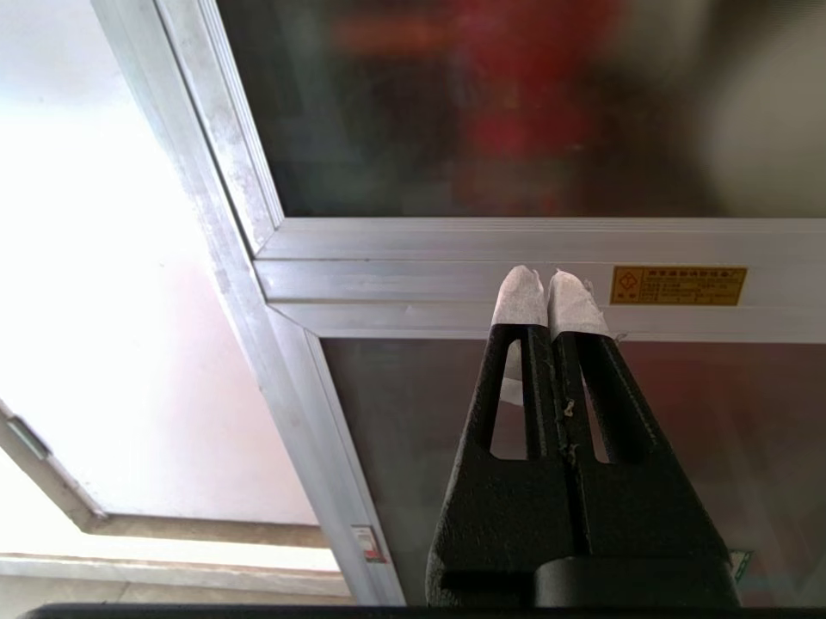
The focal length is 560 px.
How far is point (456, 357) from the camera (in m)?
0.448
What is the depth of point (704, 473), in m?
0.513
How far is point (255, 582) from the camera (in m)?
1.142
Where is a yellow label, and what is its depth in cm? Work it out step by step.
Location: (678, 286)
Opposite edges: (612, 285), (742, 285)
Size in pixels = 742 - 612 = 130 px
Actual size ≈ 9.0 cm
Distance = focal length × actual size / size in pixels = 560 × 9.0 / 130 = 38.8 cm
